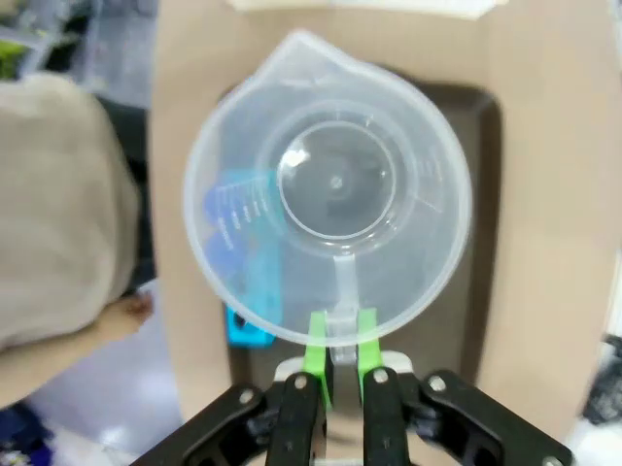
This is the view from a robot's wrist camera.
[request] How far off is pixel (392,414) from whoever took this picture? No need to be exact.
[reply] 87 mm
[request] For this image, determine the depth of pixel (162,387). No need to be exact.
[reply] 1522 mm
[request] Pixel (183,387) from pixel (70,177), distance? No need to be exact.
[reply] 308 mm
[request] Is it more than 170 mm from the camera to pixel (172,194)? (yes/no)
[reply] yes
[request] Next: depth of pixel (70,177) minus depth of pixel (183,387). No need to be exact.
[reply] -89 mm
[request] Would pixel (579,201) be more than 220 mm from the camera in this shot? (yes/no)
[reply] yes
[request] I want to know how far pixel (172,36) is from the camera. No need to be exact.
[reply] 345 mm
